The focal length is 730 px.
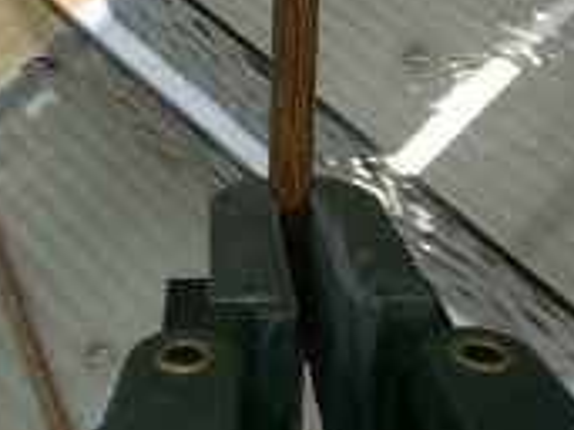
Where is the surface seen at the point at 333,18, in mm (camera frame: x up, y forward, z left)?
(90, 332, -21)

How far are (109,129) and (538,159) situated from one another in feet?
0.596

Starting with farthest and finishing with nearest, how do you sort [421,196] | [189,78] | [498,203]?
[189,78]
[498,203]
[421,196]

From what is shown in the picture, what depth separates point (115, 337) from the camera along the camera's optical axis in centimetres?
28.4

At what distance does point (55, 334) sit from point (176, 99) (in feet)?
0.369

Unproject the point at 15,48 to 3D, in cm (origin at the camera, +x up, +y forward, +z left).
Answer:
(7.6, 32.2, 12.5)

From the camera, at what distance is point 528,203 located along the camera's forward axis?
0.972 feet

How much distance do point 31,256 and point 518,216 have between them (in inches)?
7.79

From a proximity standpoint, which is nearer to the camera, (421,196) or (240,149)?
(421,196)

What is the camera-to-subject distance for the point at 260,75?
25.2 cm

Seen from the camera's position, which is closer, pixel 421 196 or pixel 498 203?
pixel 421 196

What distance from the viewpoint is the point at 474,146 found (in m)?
0.306

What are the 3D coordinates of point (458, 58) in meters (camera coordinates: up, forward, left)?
(0.068, 0.322, -0.074)

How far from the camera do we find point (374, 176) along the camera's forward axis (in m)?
0.240

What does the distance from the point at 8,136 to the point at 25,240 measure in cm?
5.2

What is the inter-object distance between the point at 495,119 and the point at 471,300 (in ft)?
0.292

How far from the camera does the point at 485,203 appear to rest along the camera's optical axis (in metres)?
0.297

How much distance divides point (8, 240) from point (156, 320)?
2.96 inches

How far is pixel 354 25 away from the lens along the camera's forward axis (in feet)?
1.084

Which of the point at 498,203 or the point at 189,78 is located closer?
the point at 498,203

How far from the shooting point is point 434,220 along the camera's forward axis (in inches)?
9.05

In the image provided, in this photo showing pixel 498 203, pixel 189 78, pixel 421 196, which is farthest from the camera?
pixel 189 78

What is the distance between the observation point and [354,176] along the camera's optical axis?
25.5 cm
